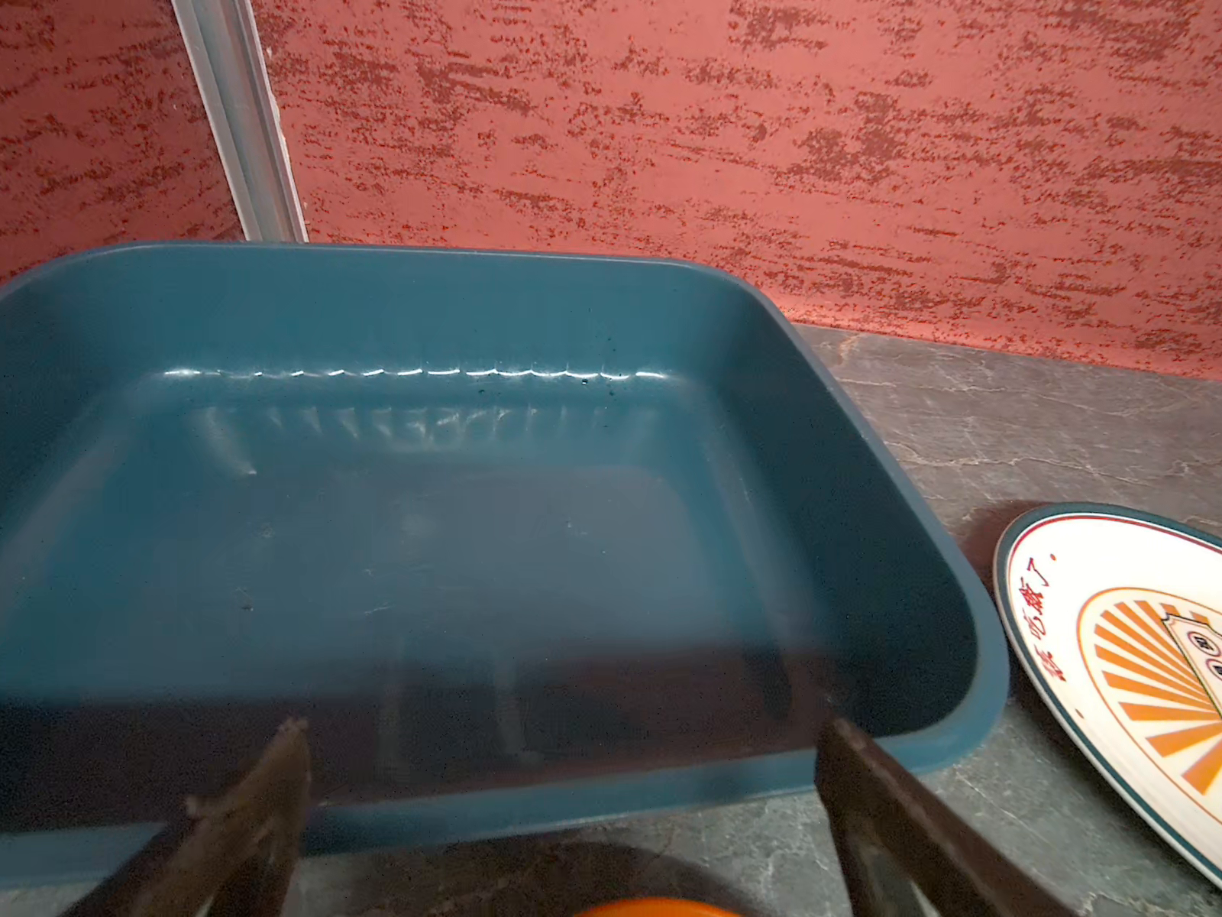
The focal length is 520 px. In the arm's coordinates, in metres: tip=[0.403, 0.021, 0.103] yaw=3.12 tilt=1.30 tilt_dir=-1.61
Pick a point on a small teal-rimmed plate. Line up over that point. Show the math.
Small teal-rimmed plate: at (1151, 619)
Going straight down, the gripper lands at: (553, 788)
Offset right in the image ≈ 0.276 m
Offset up in the image ≈ 0.089 m
Image right, in the arm's axes = (cos(yaw), sin(yaw)) = (cos(3.12), sin(3.12)) = (-1.000, 0.022)
Image up, in the arm's axes = (-sin(yaw), cos(yaw)) = (-0.022, -1.000)
Move = offset right × image right + offset up × image up = 0.276 × (-1.000, 0.022) + 0.089 × (-0.022, -1.000) = (-0.278, -0.083) m
Goal = tip + move = (0.403, 0.021) + (-0.278, -0.083) = (0.125, -0.062) m
Length of the move = √((-0.278)² + (-0.083)²) = 0.290 m
Lined up before the move (within 0.02 m)? 0.290 ≥ 0.02, so no
